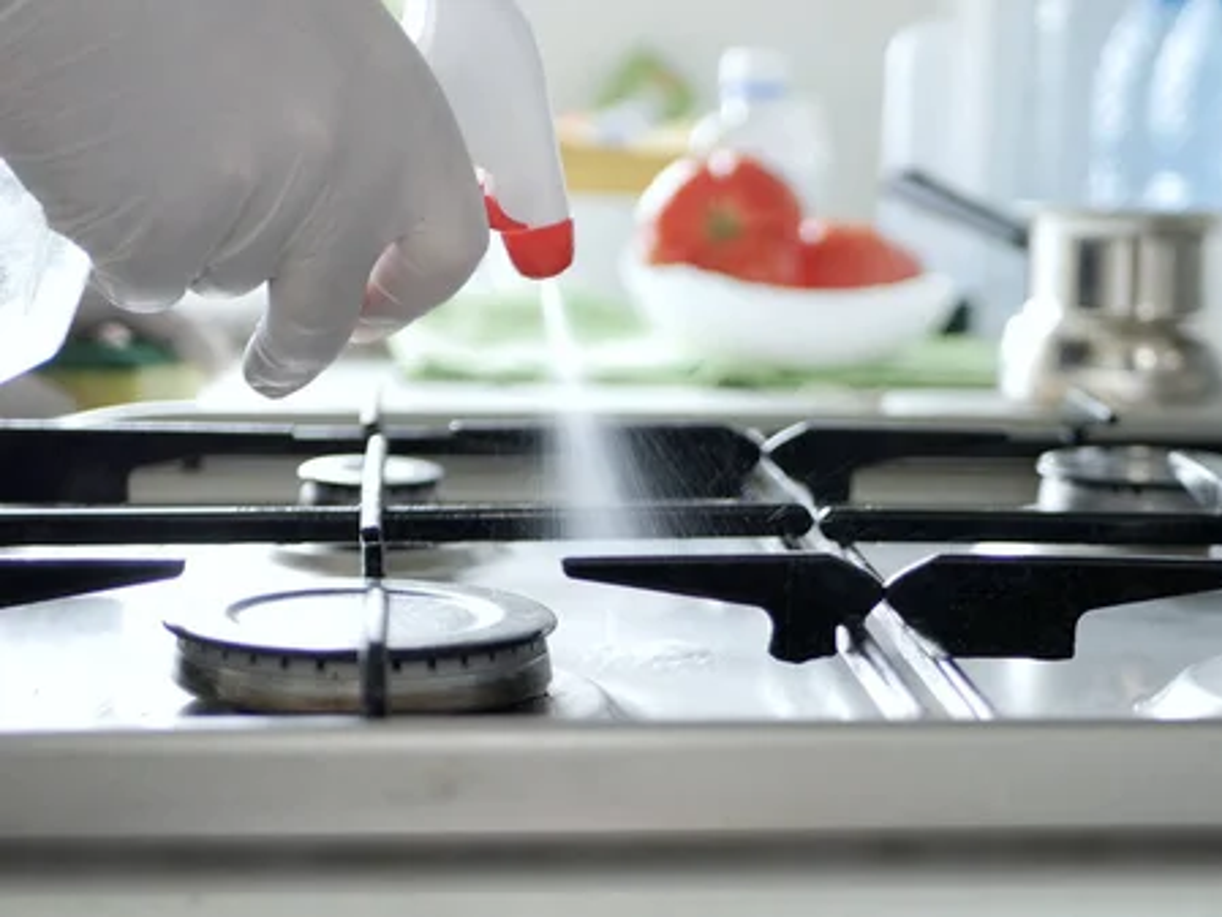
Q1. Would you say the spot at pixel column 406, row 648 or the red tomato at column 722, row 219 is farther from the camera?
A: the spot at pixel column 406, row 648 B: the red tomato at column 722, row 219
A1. B: the red tomato at column 722, row 219

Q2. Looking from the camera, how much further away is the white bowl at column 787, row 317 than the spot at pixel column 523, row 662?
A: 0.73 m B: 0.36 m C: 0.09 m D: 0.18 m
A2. A: 0.73 m

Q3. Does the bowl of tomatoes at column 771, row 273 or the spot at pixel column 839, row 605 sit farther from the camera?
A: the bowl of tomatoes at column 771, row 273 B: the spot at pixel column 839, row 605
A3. A: the bowl of tomatoes at column 771, row 273

